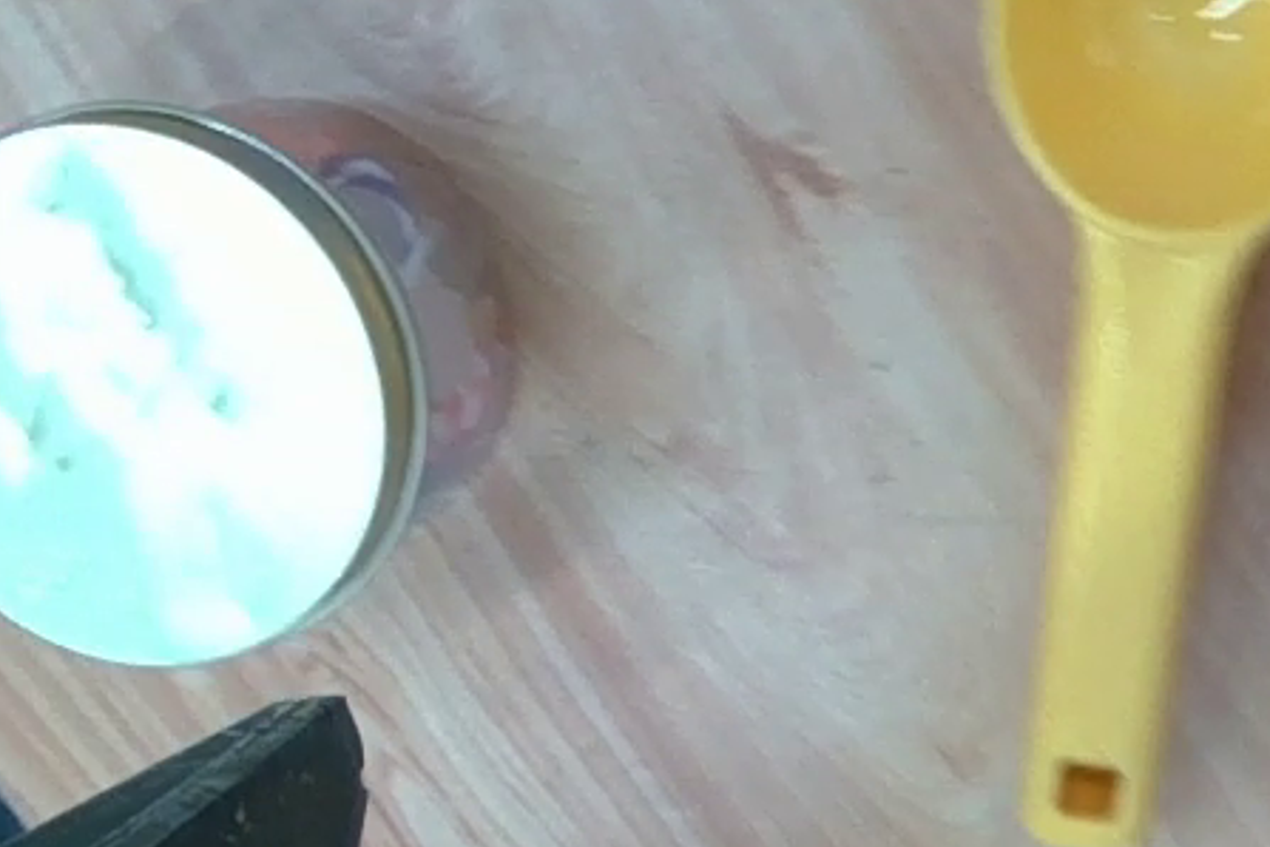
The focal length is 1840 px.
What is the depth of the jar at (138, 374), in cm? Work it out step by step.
True span ≈ 7.9 cm
Opposite edges: (17, 131), (271, 640)
Apparent span = √((271 − 17)² + (640 − 131)²) = 569 px
Depth = focal length × true span / apparent span = 1840 × 7.9 / 569 = 25.5 cm
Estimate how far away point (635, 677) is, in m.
0.341
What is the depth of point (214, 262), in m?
0.253
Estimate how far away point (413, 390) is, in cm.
26.4
